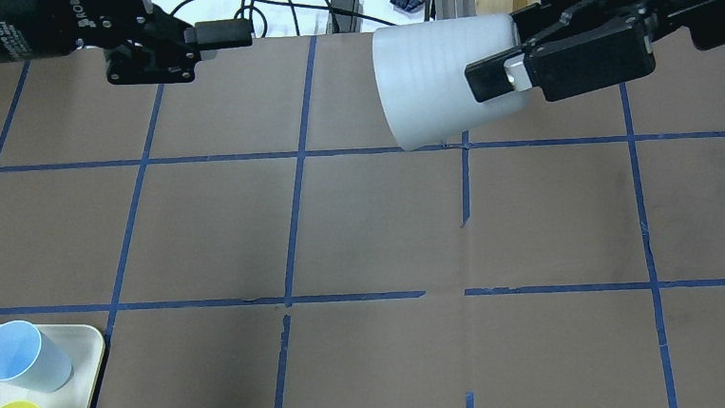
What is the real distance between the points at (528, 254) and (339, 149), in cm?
32.8
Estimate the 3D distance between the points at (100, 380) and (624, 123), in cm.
81.2
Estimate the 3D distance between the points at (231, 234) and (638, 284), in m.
0.568
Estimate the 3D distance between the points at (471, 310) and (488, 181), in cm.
20.4
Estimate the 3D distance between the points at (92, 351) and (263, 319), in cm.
22.5
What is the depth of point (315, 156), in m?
0.987
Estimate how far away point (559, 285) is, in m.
0.879
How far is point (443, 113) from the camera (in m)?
0.406
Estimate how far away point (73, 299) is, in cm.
90.9
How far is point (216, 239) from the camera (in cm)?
94.1
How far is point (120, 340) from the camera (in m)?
0.877
